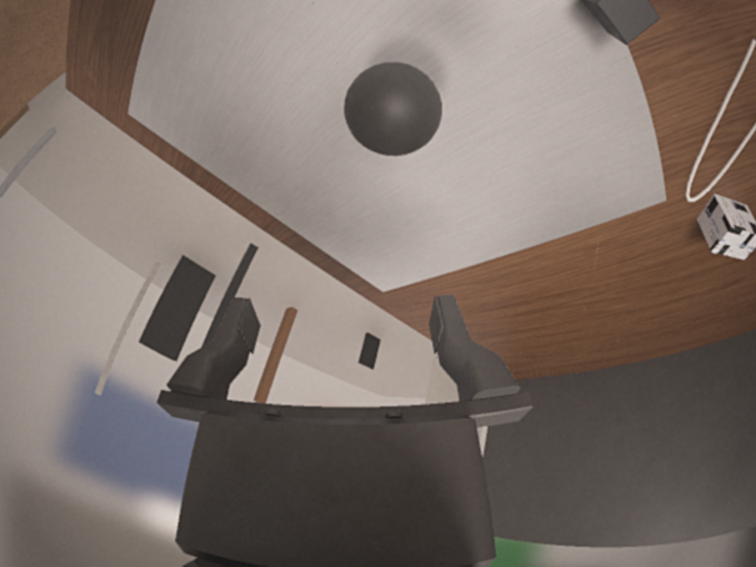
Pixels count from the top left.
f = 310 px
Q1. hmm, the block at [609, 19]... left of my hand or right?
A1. right

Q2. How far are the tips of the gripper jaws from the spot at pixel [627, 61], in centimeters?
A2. 25 centimeters

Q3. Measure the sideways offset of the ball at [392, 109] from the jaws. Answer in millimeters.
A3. right: 26 millimeters

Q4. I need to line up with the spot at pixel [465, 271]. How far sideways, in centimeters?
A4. right: 14 centimeters

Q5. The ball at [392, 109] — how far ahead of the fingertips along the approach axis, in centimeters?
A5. 10 centimeters

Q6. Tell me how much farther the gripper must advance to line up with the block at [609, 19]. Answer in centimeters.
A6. 8 centimeters

